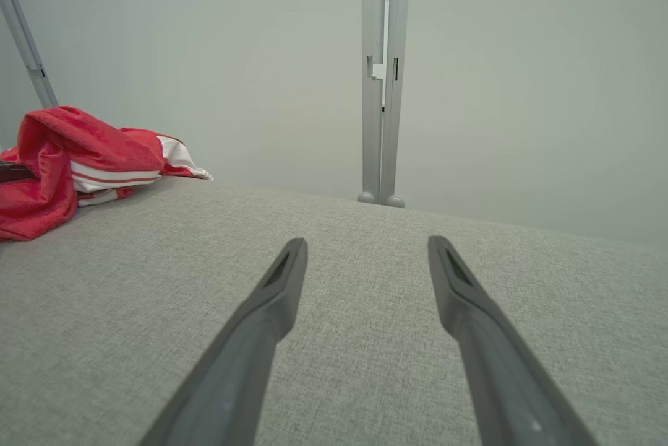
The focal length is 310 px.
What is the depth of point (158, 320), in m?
0.184
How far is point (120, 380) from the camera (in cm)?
15.1
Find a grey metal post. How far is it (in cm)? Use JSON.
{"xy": [372, 124], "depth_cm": 59.9}
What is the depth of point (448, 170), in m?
0.588
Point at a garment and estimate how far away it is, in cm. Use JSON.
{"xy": [65, 168], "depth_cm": 29.3}
